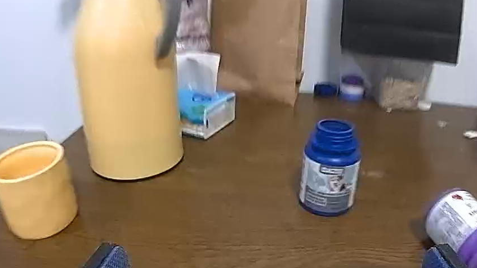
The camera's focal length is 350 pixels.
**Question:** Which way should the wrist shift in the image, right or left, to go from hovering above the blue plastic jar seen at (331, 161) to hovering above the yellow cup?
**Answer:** Left

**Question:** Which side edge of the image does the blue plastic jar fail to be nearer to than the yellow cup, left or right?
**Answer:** Left

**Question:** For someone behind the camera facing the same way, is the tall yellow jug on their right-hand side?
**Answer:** No

